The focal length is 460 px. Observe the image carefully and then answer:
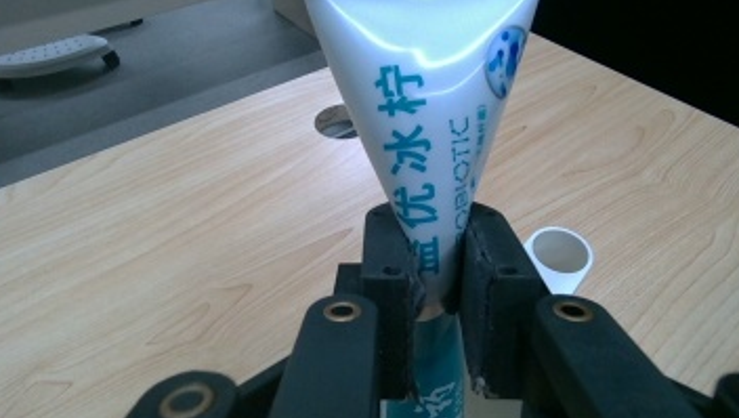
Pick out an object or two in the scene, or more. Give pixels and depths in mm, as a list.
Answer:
- white toothpaste tube (427, 97): 73 mm

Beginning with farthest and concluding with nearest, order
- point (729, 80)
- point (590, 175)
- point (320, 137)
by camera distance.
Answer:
1. point (729, 80)
2. point (320, 137)
3. point (590, 175)

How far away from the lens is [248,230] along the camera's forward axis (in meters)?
0.302

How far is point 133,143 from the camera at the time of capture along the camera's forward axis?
0.371m

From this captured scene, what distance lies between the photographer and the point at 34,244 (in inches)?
11.80

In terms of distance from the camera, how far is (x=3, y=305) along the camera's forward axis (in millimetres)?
269

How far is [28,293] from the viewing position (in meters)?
0.274

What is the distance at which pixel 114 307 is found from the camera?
26.5 centimetres

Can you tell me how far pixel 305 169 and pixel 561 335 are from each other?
0.292 meters

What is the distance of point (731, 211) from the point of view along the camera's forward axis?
0.297m

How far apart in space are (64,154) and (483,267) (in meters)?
1.600

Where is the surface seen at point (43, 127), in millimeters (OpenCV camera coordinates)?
(-1037, -260, 1476)

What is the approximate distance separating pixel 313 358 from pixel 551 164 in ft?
1.032

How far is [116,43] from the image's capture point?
6.109 ft

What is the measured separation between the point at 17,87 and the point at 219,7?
857mm

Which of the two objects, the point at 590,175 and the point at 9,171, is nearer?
the point at 590,175

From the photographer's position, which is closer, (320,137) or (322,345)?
(322,345)

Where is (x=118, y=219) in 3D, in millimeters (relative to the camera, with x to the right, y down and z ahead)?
(-170, 7, 313)
